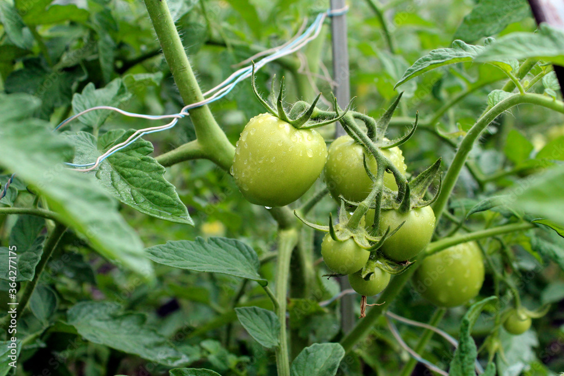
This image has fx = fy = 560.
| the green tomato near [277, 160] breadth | 2 inches |
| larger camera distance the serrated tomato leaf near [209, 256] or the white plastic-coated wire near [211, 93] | The white plastic-coated wire |
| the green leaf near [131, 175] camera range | 11 inches |
